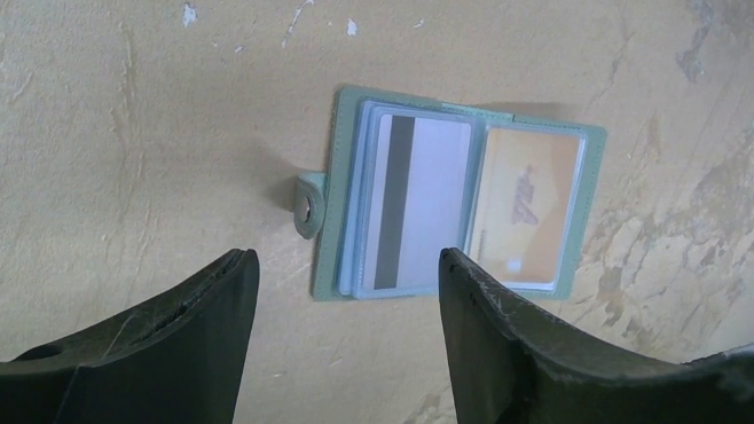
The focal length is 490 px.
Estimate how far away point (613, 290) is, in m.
0.35
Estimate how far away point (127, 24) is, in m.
0.18
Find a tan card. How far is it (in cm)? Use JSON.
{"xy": [528, 172], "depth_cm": 26.7}
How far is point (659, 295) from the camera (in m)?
0.38
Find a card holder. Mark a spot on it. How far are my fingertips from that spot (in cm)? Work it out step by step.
Where the fingertips would meet: at (347, 260), depth ~ 14.8 cm
Card holder: at (468, 178), depth ~ 25.7 cm
Forward = object depth - fingertip depth = 25.7 - 14.8 = 10.9 cm
Right of the fingertips ~ 5.7 cm
Down from the fingertips ~ -2.4 cm
Total distance = sqrt(forward**2 + right**2 + down**2) = sqrt(10.9**2 + 5.7**2 + (-2.4)**2) = 12.5 cm
